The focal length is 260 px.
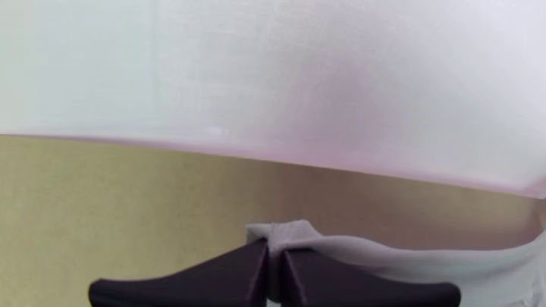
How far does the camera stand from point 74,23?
0.340 feet

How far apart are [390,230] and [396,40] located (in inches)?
6.10

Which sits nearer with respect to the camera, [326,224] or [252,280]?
[252,280]

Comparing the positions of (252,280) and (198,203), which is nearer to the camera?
(252,280)

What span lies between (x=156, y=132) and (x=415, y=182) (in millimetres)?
254

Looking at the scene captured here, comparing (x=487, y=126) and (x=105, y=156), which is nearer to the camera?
(x=105, y=156)

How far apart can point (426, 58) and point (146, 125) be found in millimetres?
206

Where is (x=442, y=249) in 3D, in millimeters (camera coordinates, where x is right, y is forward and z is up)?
(168, 206, -91)

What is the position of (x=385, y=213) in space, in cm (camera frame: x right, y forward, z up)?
(10.1, 21.5, -5.2)

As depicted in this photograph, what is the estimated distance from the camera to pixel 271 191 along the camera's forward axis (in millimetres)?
197

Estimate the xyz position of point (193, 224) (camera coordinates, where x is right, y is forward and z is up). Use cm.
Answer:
(-5.3, 16.6, -4.7)

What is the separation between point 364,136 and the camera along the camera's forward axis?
8.34 inches

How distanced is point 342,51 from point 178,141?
5.38 inches

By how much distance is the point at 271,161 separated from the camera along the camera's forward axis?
0.702ft

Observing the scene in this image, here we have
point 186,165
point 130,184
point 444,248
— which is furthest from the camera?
point 444,248

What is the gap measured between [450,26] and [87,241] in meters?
0.277

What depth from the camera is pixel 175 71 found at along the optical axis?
0.482 feet

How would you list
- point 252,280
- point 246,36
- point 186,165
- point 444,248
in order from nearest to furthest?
point 252,280 < point 246,36 < point 186,165 < point 444,248

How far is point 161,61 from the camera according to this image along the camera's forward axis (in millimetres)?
140

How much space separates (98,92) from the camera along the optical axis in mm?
148

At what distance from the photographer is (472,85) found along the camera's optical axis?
16.6 centimetres

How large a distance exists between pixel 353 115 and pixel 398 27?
78 millimetres

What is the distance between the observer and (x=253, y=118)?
0.616 feet
